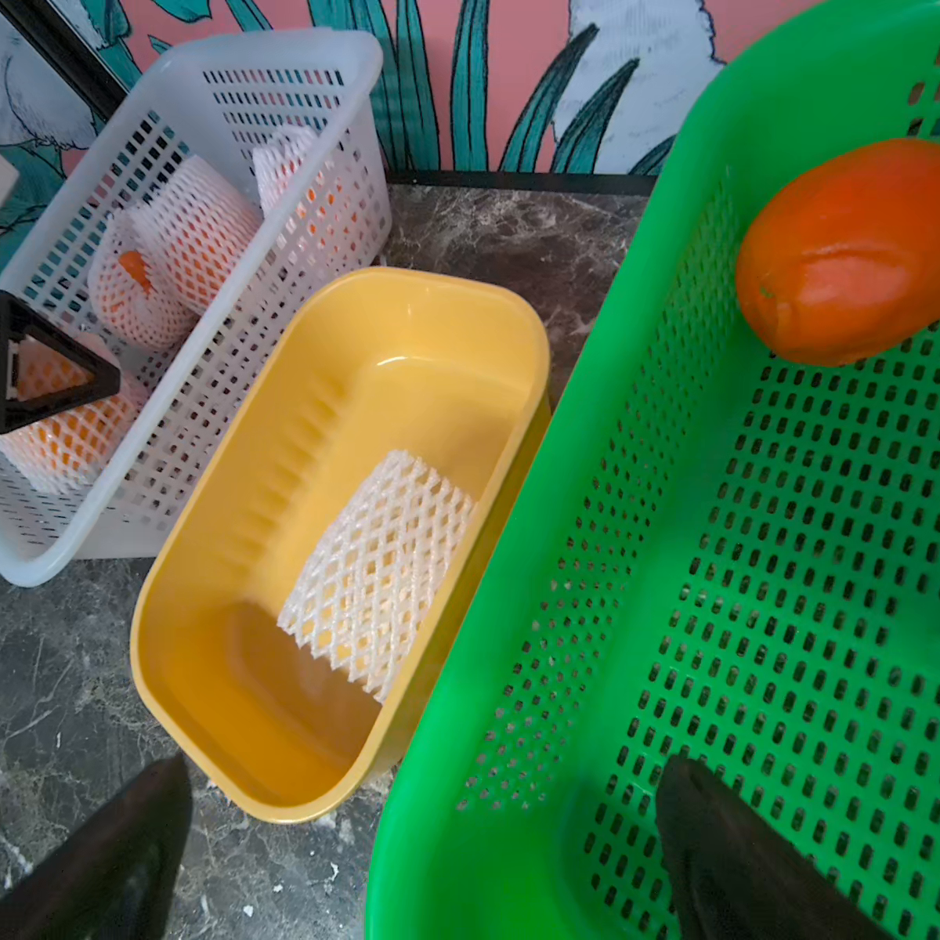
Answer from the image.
Question: How far ahead of the fingertips is the bare orange, measured along the gripper's pointing direction?
Answer: about 140 mm

Question: My camera shows the yellow tub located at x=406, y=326; should I move up or down in this frame to point straight at it?
Answer: up

Question: Give the up/down error between the gripper's forward axis and the bare orange, measured in the wrist camera view.
Answer: up: 74 mm

Question: what's the side-to-side gap from the fingers to the bare orange
Answer: right: 156 mm

Question: The green basket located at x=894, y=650 on the left side of the tool?
Answer: no

Question: Find the distance between the yellow tub and the camera.
Answer: about 317 mm

Question: how much left or right till im lined up with the yellow tub
Answer: left: 10 mm

